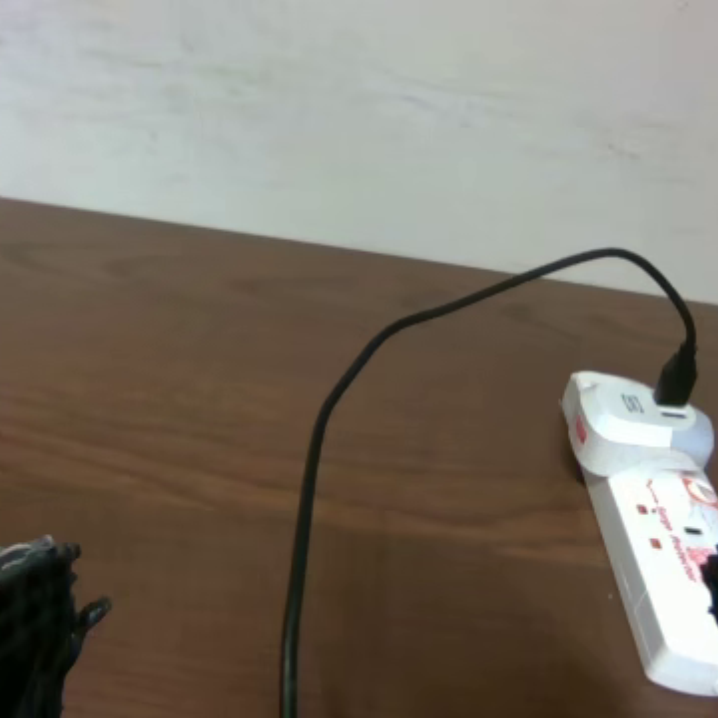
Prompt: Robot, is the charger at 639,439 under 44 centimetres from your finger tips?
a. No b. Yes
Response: b

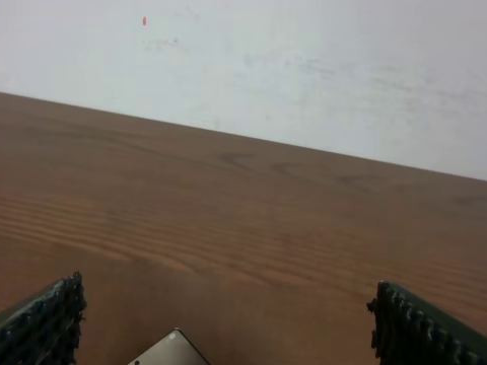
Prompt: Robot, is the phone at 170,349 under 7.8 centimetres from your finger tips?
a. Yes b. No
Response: b

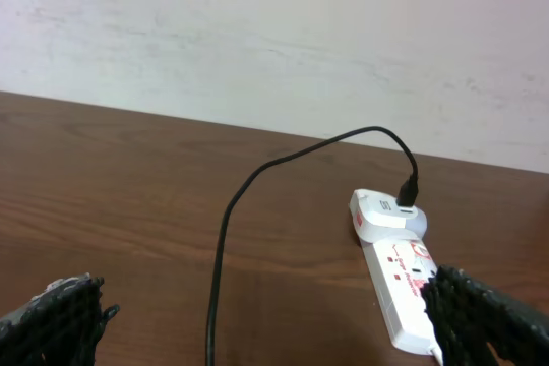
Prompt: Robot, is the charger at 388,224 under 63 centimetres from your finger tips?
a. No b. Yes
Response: b

